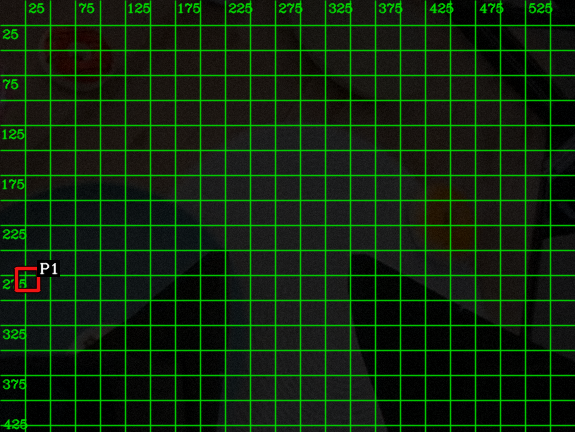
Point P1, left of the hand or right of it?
left
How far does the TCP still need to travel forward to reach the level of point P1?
13.1cm
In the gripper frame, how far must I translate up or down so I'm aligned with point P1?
down: 8.2cm
